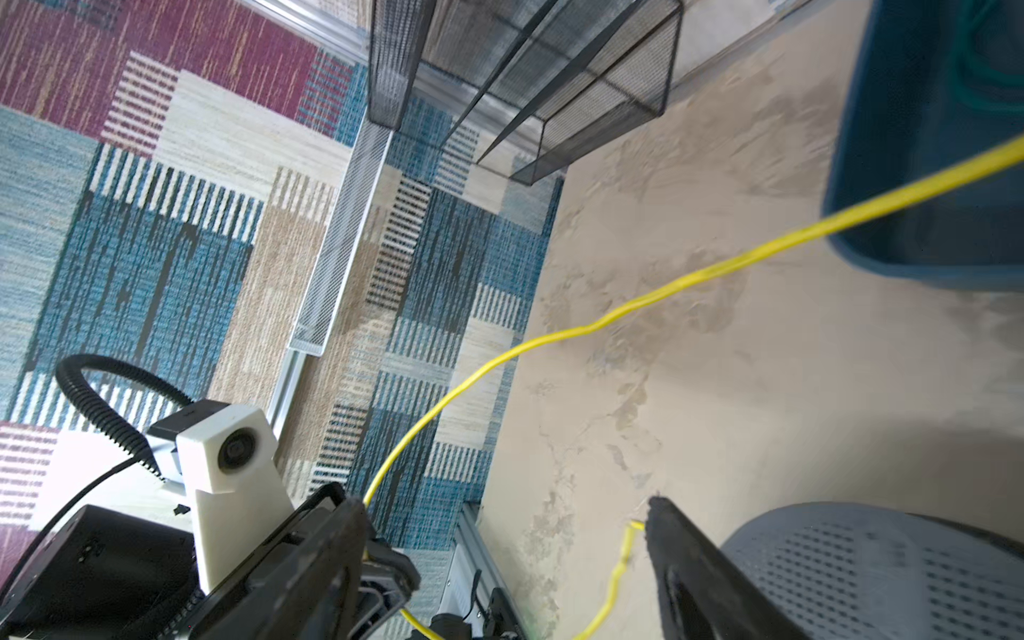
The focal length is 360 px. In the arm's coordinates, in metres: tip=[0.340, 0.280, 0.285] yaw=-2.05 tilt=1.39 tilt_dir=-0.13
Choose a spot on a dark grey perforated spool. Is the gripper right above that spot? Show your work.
Dark grey perforated spool: pixel (865, 572)
Spot straight below the gripper: (881, 573)
Gap right in the picture ≈ -0.006 m
Gap up in the picture ≈ 0.001 m
Picture right, in the arm's axes = (cos(yaw), sin(yaw)) = (cos(-2.05), sin(-2.05)) = (-0.461, -0.887)
Picture up, in the arm's axes = (-sin(yaw), cos(yaw)) = (0.887, -0.461)
Move = gap right * picture right + gap up * picture up = -0.006 * (-0.461, -0.887) + 0.001 * (0.887, -0.461) = (0.004, 0.005) m
Goal = tip + move = (0.340, 0.280) + (0.004, 0.005) = (0.344, 0.285) m
Distance to move = sqrt(0.004^2 + 0.005^2) = 0.006 m
Lined up (within 0.02 m)? 0.006 < 0.02, so yes
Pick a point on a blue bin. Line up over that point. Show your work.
Blue bin: pixel (901, 143)
Spot straight below the gripper: (881, 573)
Gap right in the picture ≈ 0.123 m
Gap up in the picture ≈ 0.217 m
Picture right, in the arm's axes = (cos(yaw), sin(yaw)) = (cos(-2.05), sin(-2.05)) = (-0.461, -0.887)
Picture up, in the arm's axes = (-sin(yaw), cos(yaw)) = (0.887, -0.461)
Move = gap right * picture right + gap up * picture up = 0.123 * (-0.461, -0.887) + 0.217 * (0.887, -0.461) = (0.136, -0.209) m
Goal = tip + move = (0.340, 0.280) + (0.136, -0.209) = (0.476, 0.071) m
Distance to move = sqrt(0.136^2 + (-0.209)^2) = 0.249 m
Lined up already (within 0.02 m)? 0.249 >= 0.02, so no
